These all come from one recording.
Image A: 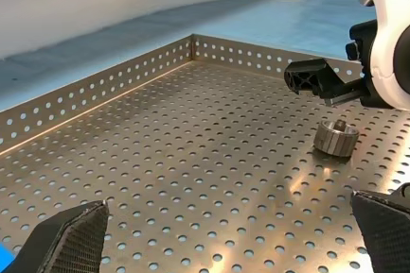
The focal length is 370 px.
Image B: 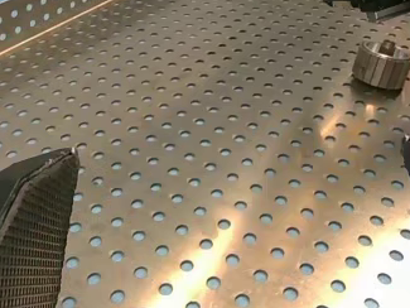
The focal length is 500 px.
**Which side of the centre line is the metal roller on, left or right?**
Right.

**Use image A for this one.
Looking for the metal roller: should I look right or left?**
Right.

